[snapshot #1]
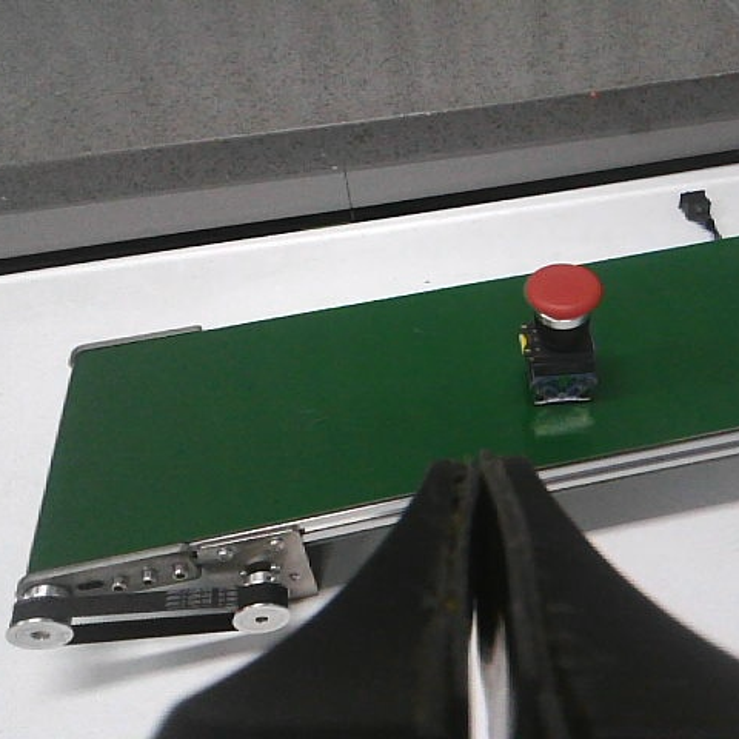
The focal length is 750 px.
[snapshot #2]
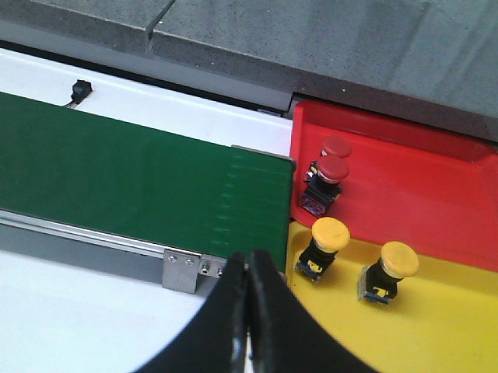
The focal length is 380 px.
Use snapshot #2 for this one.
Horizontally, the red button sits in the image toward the right.
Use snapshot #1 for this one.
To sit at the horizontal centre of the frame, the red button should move left.
